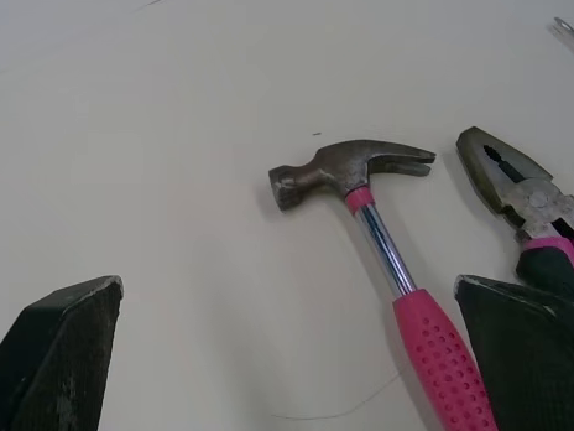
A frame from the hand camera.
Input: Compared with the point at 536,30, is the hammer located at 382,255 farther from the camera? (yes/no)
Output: no
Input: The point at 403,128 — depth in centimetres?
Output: 24.8 centimetres
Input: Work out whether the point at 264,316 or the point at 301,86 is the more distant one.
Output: the point at 301,86
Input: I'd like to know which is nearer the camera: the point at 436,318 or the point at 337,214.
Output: the point at 436,318
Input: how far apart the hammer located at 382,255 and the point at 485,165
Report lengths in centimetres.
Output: 6.3 centimetres
